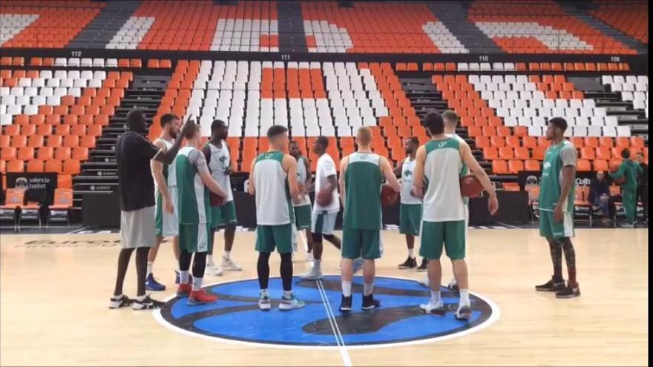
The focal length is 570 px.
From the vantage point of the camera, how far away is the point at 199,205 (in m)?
4.74

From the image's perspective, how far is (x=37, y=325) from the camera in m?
4.10

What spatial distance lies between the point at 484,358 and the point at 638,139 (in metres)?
9.72

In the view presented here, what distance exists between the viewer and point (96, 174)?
1173 centimetres

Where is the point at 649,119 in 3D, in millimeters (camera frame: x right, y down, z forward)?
(531, -105, 935)

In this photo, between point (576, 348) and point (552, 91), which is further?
point (552, 91)

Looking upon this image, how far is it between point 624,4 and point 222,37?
15.6 meters

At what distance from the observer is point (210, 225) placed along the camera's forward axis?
5.18 m

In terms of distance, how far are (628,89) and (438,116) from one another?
25.3ft

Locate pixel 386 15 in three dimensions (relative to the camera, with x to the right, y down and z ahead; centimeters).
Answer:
(228, -639, 2169)

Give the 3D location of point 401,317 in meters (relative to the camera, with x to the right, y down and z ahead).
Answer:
(0.56, 1.01, 4.28)

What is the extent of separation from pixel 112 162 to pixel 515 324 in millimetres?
10023

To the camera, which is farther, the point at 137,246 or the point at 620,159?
the point at 620,159

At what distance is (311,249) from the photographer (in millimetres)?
7078

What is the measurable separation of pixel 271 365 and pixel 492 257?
15.0 ft

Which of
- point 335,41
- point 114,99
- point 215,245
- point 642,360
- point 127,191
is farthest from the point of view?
point 335,41

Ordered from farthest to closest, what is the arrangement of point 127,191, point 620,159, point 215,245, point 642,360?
point 620,159 > point 215,245 > point 127,191 > point 642,360

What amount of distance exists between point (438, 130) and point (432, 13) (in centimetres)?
1962

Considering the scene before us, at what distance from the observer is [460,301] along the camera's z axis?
4203 mm

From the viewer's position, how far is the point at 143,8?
22.0 m

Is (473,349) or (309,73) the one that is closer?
(473,349)

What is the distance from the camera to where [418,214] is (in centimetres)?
602

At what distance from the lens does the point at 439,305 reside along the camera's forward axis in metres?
4.34
